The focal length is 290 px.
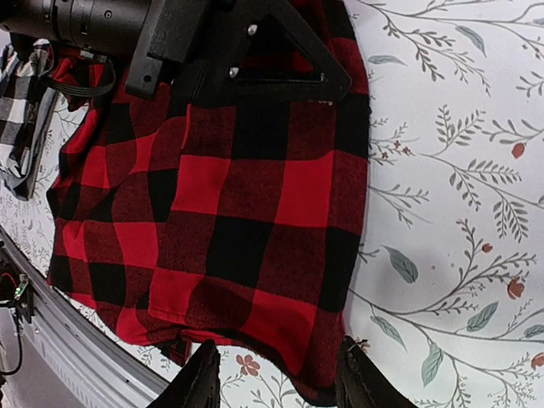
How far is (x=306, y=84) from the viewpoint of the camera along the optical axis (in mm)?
138

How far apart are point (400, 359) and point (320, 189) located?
0.113 metres

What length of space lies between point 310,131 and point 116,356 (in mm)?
281

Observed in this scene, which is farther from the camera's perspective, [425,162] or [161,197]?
[161,197]

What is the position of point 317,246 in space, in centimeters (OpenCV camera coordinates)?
(2.3, 2.4, 15.3)

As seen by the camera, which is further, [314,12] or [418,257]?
[314,12]

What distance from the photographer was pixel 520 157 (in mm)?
124

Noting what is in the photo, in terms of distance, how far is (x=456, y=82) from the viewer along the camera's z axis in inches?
5.53

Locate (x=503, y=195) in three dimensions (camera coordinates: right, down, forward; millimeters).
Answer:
(130, -4, 128)

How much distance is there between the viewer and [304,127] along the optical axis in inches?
6.66

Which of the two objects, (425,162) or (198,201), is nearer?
(425,162)

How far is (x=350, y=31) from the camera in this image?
160 mm

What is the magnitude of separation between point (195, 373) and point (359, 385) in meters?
0.045

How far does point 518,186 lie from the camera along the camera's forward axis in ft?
0.407

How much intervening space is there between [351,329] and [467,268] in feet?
0.250

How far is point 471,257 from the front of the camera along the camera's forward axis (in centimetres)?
13.4

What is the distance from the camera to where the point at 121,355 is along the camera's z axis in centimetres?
23.5

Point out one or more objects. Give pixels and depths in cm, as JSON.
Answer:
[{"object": "red-and-black flannel", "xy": [246, 195], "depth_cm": 17.7}]
